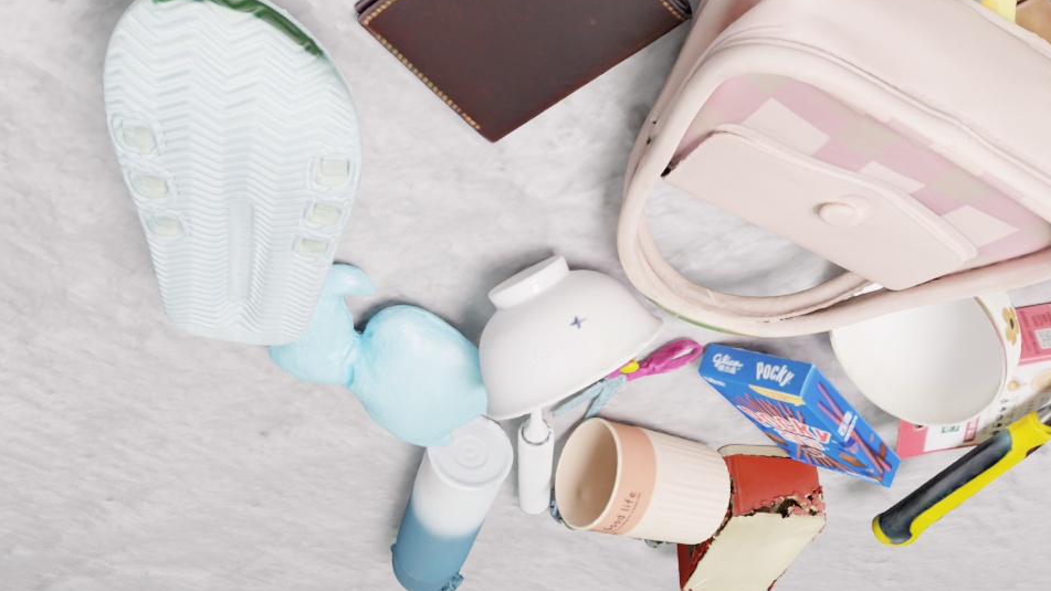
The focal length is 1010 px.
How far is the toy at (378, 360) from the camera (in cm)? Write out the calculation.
Opposite edges: (314, 310), (484, 413)
True size parallel to the image plane: about 12.7 cm
Size in the image = sqrt((484 - 314)^2 + (413 - 310)^2) = 199 px
Depth = focal length * true size / size in the image = 1010 * 12.7 / 199 = 64.5 cm
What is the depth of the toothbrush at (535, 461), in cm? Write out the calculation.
Opposite edges: (535, 410), (535, 515)
True size parallel to the image plane: about 7.6 cm
Size in the image = 515 - 410 = 105 px
Depth = focal length * true size / size in the image = 1010 * 7.6 / 105 = 73.1 cm
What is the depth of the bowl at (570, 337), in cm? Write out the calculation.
Opposite edges: (487, 414), (660, 319)
True size parallel to the image plane: about 11.6 cm
Size in the image = sqrt((660 - 487)^2 + (414 - 319)^2) = 197 px
Depth = focal length * true size / size in the image = 1010 * 11.6 / 197 = 59.5 cm
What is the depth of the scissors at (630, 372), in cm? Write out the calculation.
Opposite edges: (557, 415), (694, 340)
True size parallel to the image plane: about 10.9 cm
Size in the image = sqrt((694 - 557)^2 + (415 - 340)^2) = 156 px
Depth = focal length * true size / size in the image = 1010 * 10.9 / 156 = 70.6 cm
